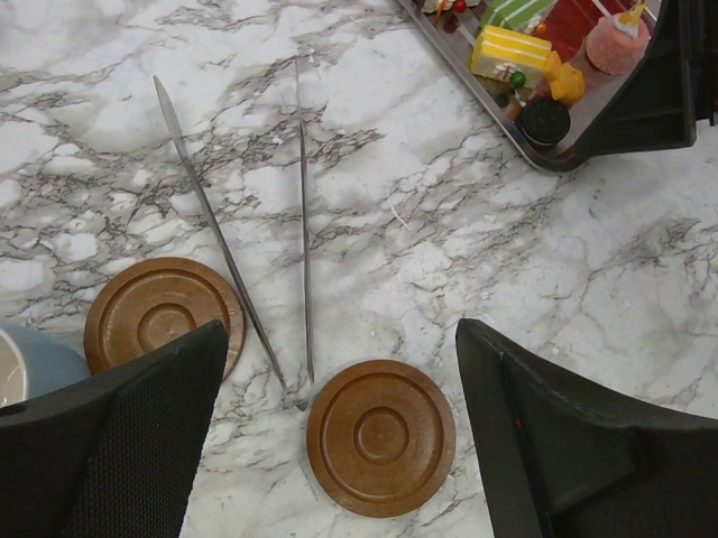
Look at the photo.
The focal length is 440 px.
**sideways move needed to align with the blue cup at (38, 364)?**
Left 6.3 inches.

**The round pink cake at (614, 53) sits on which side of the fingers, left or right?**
Right.

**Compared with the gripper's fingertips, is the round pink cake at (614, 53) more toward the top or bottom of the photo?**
Top.

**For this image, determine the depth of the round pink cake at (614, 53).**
16.3 inches.

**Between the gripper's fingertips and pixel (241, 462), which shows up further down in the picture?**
Pixel (241, 462).

